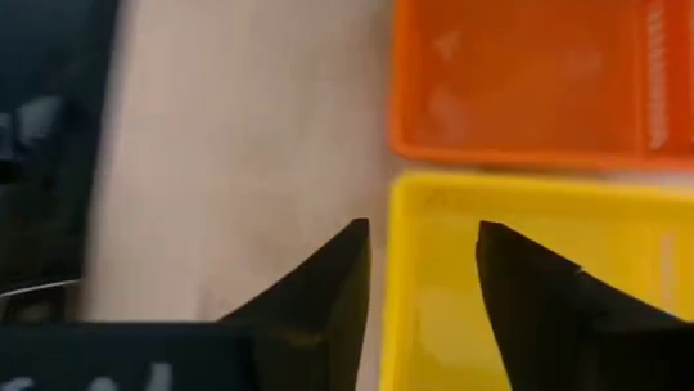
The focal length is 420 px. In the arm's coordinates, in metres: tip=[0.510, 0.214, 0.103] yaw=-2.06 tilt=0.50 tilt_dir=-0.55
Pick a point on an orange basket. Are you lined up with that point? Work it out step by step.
Orange basket: pixel (576, 64)
Where the gripper would land: (413, 229)
Gap right in the picture: about 0.095 m
Gap up in the picture: about 0.088 m
Picture right, in the arm's axes = (cos(yaw), sin(yaw)) = (cos(-2.06), sin(-2.06)) = (-0.470, -0.883)
Picture up, in the arm's axes = (-sin(yaw), cos(yaw)) = (0.883, -0.470)
Move = gap right * picture right + gap up * picture up = 0.095 * (-0.470, -0.883) + 0.088 * (0.883, -0.470) = (0.033, -0.125) m
New position = tip + move = (0.510, 0.214) + (0.033, -0.125) = (0.543, 0.089) m
Length of the move = sqrt(0.033^2 + (-0.125)^2) = 0.129 m
Lined up (within 0.02 m)? 0.129 >= 0.02, so no
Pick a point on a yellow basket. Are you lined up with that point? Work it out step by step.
Yellow basket: pixel (679, 247)
Where the gripper would land: (413, 229)
Gap right in the picture: about 0.135 m
Gap up in the picture: about -0.009 m
Picture right, in the arm's axes = (cos(yaw), sin(yaw)) = (cos(-2.06), sin(-2.06)) = (-0.470, -0.883)
Picture up, in the arm's axes = (-sin(yaw), cos(yaw)) = (0.883, -0.470)
Move = gap right * picture right + gap up * picture up = 0.135 * (-0.470, -0.883) + (-0.009) * (0.883, -0.470) = (-0.071, -0.115) m
New position = tip + move = (0.510, 0.214) + (-0.071, -0.115) = (0.439, 0.099) m
Length of the move = sqrt((-0.071)^2 + (-0.115)^2) = 0.135 m
Lined up (within 0.02 m)? 0.135 >= 0.02, so no
